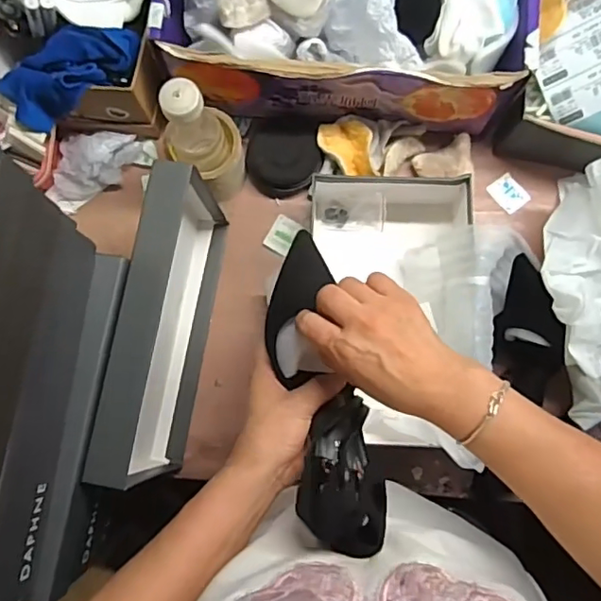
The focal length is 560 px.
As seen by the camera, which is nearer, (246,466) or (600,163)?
(246,466)

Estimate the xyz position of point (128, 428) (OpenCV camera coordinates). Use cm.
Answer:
(-15.0, 11.1, 48.5)

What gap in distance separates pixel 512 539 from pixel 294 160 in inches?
19.75

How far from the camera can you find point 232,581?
0.343 meters

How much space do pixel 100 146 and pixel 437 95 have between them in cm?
40.4

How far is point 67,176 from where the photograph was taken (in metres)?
0.699

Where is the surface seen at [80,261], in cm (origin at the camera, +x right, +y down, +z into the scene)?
(-18.6, -3.3, 47.2)

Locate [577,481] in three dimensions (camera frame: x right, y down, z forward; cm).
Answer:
(18.0, 11.8, 36.3)

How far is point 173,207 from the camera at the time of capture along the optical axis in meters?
0.517

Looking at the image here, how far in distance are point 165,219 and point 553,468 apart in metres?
0.375

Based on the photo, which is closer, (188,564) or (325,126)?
(188,564)

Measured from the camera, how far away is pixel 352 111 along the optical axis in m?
0.679

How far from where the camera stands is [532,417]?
1.238 ft

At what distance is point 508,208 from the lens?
2.294 feet

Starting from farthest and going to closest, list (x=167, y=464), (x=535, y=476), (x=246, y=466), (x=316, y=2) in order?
(x=167, y=464) > (x=316, y=2) > (x=246, y=466) > (x=535, y=476)

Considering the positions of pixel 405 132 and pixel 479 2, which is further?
pixel 405 132

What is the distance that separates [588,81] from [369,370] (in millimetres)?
488

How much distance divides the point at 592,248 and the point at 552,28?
271 millimetres

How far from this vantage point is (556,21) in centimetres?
64.0

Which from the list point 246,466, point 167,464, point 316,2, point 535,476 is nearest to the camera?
point 535,476

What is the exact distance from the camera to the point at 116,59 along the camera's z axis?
2.019 ft

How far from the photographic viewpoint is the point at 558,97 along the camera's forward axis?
2.190ft

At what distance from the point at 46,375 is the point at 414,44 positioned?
0.516 meters
